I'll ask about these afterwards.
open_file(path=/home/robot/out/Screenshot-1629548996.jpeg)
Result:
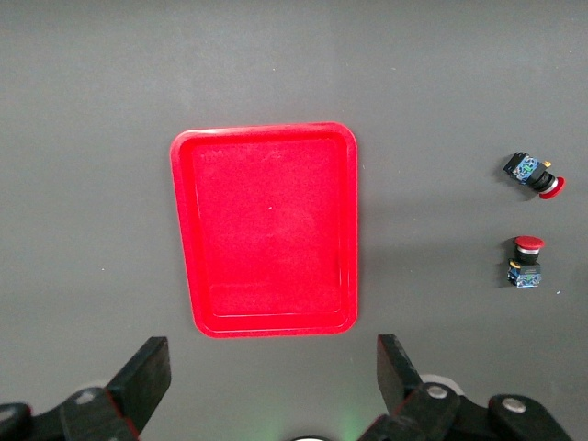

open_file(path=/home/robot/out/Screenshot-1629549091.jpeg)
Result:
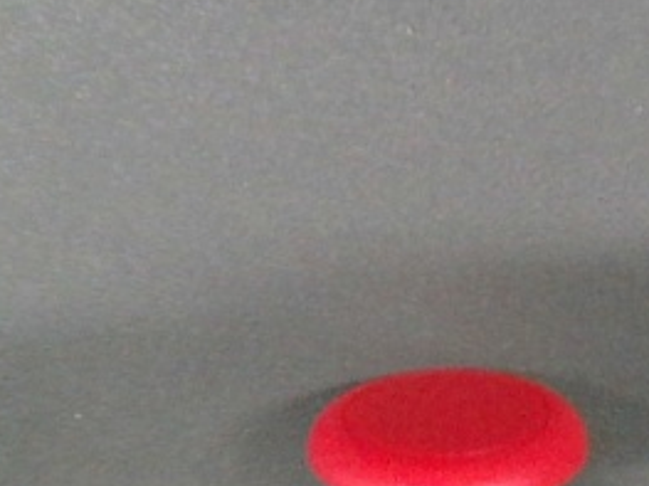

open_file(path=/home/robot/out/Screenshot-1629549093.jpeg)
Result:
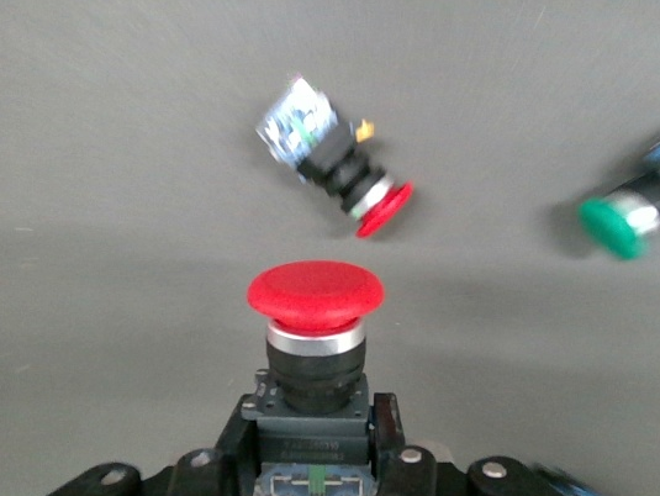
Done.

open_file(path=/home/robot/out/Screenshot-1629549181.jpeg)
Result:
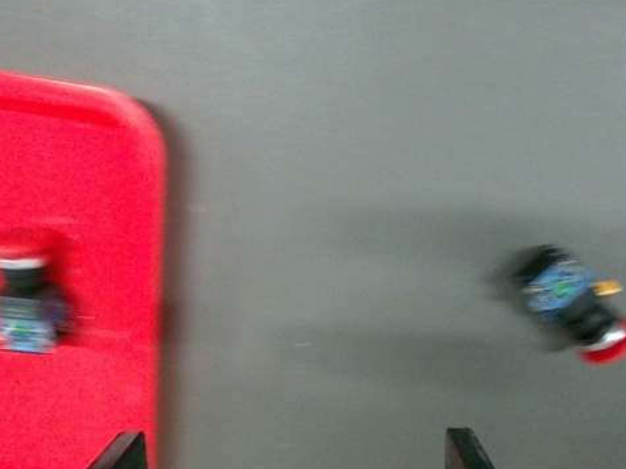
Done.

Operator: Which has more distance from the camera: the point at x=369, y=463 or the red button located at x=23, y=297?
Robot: The point at x=369, y=463
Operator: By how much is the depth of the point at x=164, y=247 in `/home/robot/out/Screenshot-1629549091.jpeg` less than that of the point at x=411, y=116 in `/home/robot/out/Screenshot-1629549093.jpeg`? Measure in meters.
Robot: 0.102 meters
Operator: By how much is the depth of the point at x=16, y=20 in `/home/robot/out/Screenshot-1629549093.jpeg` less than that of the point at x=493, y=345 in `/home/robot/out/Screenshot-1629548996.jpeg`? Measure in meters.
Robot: 0.362 meters
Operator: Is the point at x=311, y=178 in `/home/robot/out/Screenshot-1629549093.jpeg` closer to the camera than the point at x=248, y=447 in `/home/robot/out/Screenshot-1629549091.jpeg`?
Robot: No
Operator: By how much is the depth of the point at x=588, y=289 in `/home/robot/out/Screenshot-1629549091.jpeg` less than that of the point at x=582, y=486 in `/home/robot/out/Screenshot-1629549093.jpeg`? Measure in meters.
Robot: 0.143 meters
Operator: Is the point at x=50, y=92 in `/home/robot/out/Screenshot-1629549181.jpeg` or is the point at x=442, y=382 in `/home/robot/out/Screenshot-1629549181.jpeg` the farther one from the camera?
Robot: The point at x=442, y=382 in `/home/robot/out/Screenshot-1629549181.jpeg`
